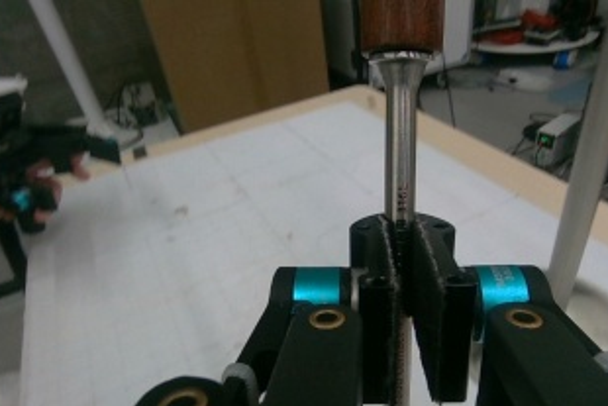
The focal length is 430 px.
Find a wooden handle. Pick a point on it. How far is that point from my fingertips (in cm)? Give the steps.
Where the fingertips would meet: at (388, 259), depth ~ 11.2 cm
Wooden handle: at (399, 22), depth ~ 8.9 cm
Ahead = object depth - fingertip depth = 8.9 - 11.2 = -2.3 cm
Right of the fingertips ~ 0.1 cm
Down from the fingertips ~ -5.1 cm
Total distance = sqrt(ahead**2 + right**2 + down**2) = sqrt((-2.3)**2 + 0.1**2 + (-5.1)**2) = 5.6 cm
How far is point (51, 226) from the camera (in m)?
0.519
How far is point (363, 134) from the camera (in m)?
0.652
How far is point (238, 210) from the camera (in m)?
0.514
